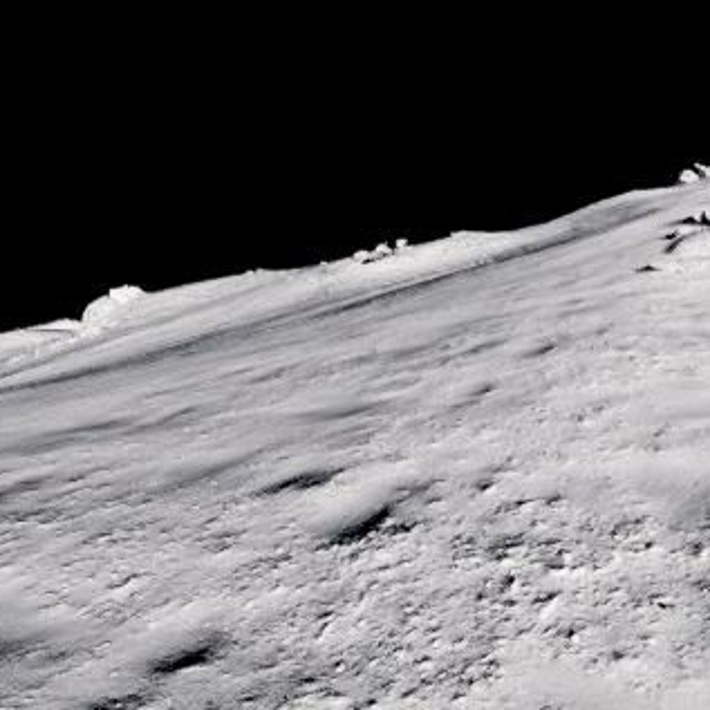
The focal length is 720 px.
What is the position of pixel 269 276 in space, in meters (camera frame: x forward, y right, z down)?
(64.35, -7.26, -7.25)

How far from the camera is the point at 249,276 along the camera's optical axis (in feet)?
218

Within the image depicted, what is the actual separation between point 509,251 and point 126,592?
1689 inches

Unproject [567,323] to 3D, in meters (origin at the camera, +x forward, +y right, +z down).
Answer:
(9.33, 2.86, -0.44)

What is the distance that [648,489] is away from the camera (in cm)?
459

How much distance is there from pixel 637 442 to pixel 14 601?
423 cm

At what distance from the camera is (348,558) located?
4.47 metres

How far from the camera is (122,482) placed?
271 inches

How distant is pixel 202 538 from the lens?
5.17 meters

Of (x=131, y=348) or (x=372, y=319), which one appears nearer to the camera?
(x=372, y=319)

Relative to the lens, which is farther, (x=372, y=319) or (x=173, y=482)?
(x=372, y=319)

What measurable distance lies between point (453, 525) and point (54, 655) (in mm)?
2217

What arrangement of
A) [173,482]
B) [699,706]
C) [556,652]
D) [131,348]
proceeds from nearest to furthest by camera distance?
[699,706]
[556,652]
[173,482]
[131,348]

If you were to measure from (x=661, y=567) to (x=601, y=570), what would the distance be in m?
0.31

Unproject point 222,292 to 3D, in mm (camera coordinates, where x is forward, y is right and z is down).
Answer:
(62050, -10869, -5639)

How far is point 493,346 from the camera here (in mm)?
9068

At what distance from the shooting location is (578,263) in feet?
48.0

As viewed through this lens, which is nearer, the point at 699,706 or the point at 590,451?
the point at 699,706

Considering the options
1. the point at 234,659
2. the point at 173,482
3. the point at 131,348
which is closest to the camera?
the point at 234,659

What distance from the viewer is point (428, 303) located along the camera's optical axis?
14.7m

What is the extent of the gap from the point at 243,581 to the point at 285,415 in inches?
147

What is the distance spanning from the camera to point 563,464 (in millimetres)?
5106

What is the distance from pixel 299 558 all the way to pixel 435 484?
1.12 metres
